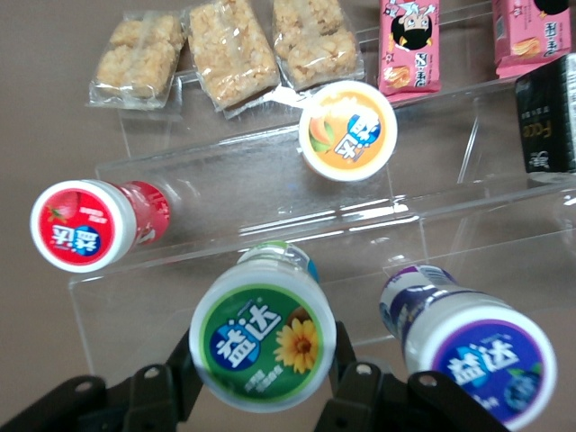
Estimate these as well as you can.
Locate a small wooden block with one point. No small wooden block in this image.
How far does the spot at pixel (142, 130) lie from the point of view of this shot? 0.362m.
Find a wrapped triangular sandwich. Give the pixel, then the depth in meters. Can't see any wrapped triangular sandwich.
